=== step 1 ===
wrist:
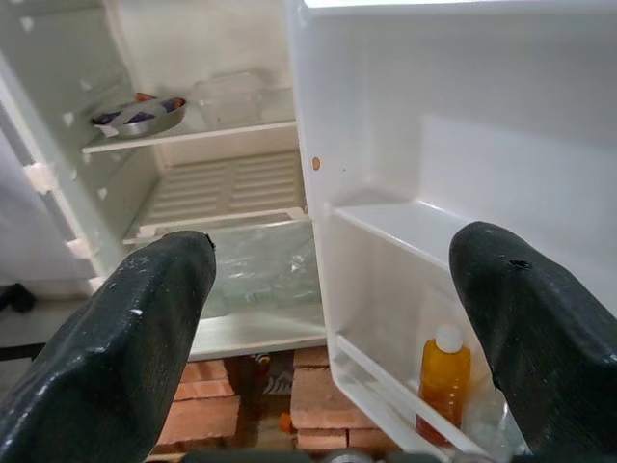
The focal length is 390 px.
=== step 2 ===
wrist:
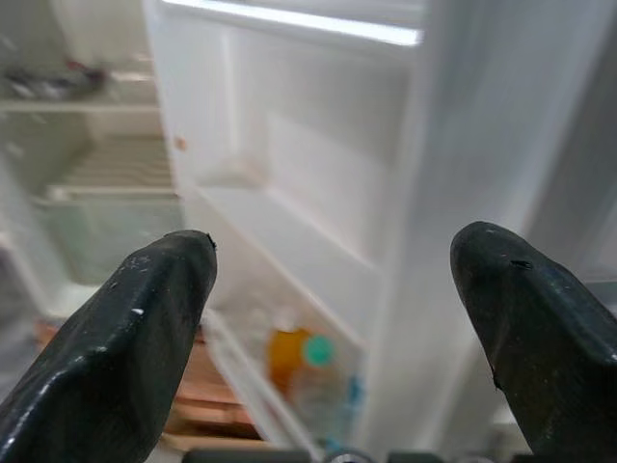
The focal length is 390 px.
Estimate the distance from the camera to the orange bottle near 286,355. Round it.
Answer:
51 cm.
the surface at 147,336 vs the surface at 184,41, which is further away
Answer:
The surface at 184,41.
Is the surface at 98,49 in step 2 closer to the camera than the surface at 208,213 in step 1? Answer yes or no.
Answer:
No.
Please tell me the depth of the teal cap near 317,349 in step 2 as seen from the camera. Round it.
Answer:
44 cm.
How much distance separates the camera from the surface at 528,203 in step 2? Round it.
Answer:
20 cm.
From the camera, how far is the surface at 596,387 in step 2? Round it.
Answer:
6 cm.
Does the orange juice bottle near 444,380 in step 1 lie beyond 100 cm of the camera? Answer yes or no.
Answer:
No.
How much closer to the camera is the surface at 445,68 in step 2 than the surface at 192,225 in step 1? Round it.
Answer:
56 cm.
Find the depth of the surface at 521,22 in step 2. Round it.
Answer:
15 cm.
